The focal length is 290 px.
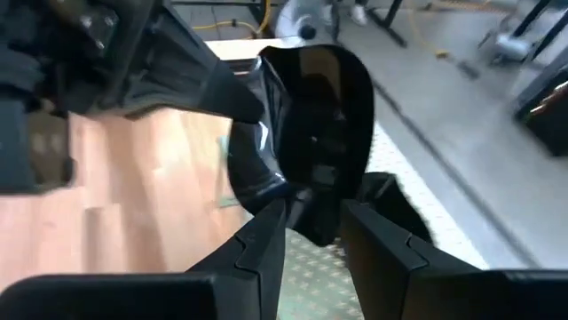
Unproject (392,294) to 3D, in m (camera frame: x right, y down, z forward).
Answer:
(0.023, 0.030, 0.065)

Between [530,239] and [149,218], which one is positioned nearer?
[149,218]

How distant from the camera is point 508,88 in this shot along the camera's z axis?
2.777 m

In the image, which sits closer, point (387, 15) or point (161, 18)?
point (161, 18)

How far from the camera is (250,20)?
8.526 ft

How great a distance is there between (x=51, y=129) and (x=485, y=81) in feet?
11.168

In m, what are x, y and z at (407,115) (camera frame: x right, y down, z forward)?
(0.892, -0.341, 2.178)

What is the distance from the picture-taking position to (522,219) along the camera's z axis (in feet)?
5.667

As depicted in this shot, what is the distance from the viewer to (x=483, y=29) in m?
3.582

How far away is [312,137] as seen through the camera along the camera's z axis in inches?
5.84

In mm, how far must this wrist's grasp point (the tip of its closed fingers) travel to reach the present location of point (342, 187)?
23

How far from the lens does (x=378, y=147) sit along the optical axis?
367mm

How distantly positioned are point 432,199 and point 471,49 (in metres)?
3.615

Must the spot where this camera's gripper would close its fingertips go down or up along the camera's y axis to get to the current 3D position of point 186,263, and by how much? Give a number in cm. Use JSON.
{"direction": "down", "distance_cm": 11.1}

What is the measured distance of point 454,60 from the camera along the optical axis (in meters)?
2.937

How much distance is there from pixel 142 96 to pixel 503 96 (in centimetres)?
331.1

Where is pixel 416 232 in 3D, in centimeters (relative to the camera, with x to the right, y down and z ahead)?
(11.5, 6.5, 26.0)

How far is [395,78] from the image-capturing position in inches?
97.42

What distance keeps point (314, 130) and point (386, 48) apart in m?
3.009

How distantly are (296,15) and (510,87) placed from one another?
2.304 metres

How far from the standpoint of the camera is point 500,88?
9.025 ft

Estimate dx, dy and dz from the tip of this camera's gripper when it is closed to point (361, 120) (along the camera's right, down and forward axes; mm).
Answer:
(20, -36, 15)

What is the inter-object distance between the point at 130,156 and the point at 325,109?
397mm

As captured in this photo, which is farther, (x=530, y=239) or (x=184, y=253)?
(x=530, y=239)

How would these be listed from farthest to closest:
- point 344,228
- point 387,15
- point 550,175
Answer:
point 387,15 > point 550,175 > point 344,228

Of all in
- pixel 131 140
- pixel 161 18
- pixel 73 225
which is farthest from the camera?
pixel 131 140

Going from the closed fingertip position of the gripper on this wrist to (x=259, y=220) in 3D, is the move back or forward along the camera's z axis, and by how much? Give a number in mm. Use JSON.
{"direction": "back", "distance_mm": 24}
